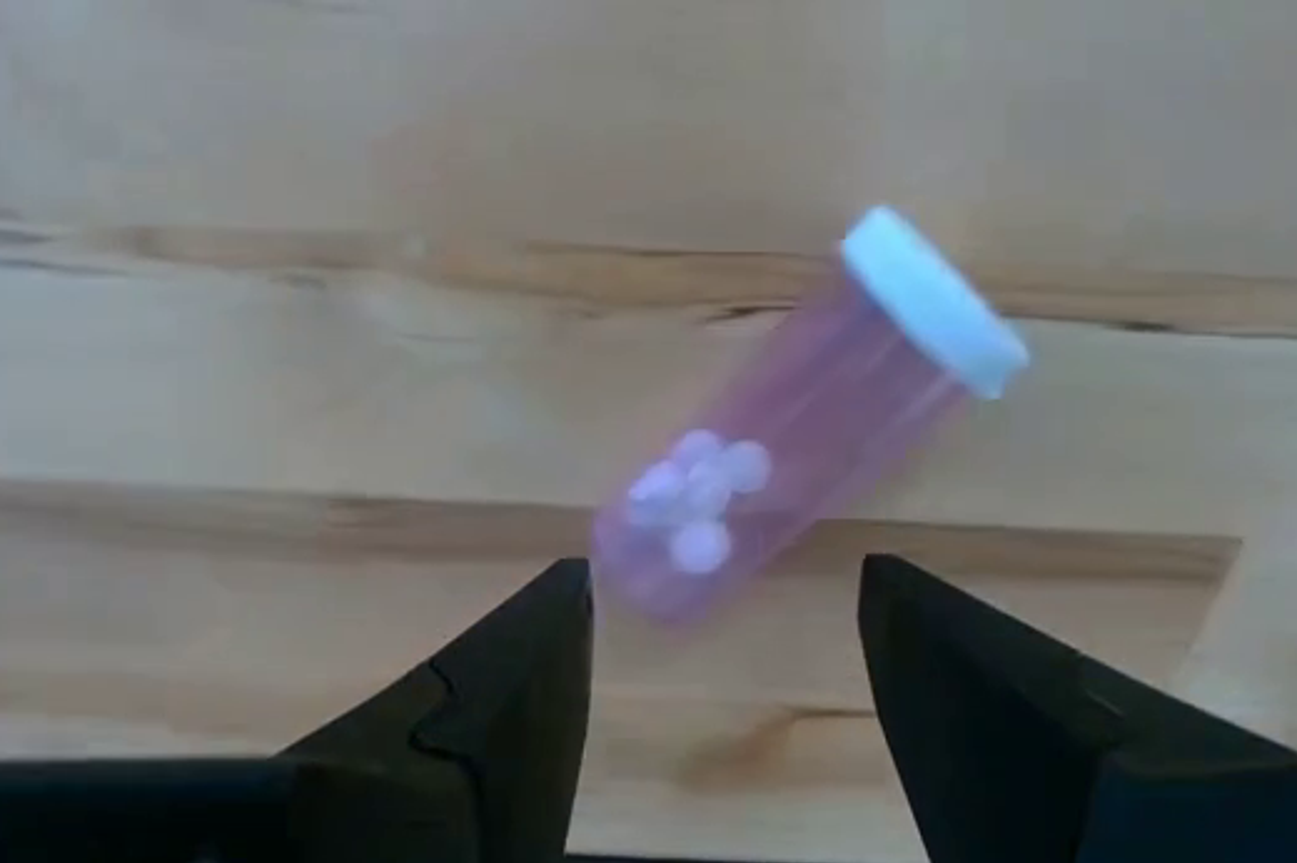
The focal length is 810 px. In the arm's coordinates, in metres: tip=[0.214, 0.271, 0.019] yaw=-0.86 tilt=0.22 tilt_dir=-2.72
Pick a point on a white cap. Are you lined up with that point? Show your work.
White cap: at (936, 298)
Going straight down, the gripper lands at: (735, 474)
Error right in the picture ≈ 0.026 m
Error up in the picture ≈ 0.033 m
Picture right, in the arm's axes = (cos(yaw), sin(yaw)) = (cos(-0.86), sin(-0.86)) = (0.652, -0.758)
Picture up, in the arm's axes = (-sin(yaw), cos(yaw)) = (0.758, 0.652)
Move = error right * picture right + error up * picture up = 0.026 * (0.652, -0.758) + 0.033 * (0.758, 0.652) = (0.042, 0.002) m
Target = tip + move = (0.214, 0.271) + (0.042, 0.002) = (0.256, 0.273) m
Length of the move = sqrt(0.042^2 + 0.002^2) = 0.042 m
Lined up (within 0.02 m)? 0.042 >= 0.02, so no
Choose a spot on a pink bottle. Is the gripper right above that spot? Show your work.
Pink bottle: at (809, 427)
Going straight down, the gripper lands at: (735, 474)
Error right in the picture ≈ 0.012 m
Error up in the picture ≈ 0.008 m
Picture right, in the arm's axes = (cos(yaw), sin(yaw)) = (cos(-0.86), sin(-0.86)) = (0.652, -0.758)
Picture up, in the arm's axes = (-sin(yaw), cos(yaw)) = (0.758, 0.652)
Move = error right * picture right + error up * picture up = 0.012 * (0.652, -0.758) + 0.008 * (0.758, 0.652) = (0.014, -0.004) m
Target = tip + move = (0.214, 0.271) + (0.014, -0.004) = (0.228, 0.267) m
Length of the move = sqrt(0.014^2 + (-0.004)^2) = 0.015 m
Lined up (within 0.02 m)? 0.015 < 0.02, so yes
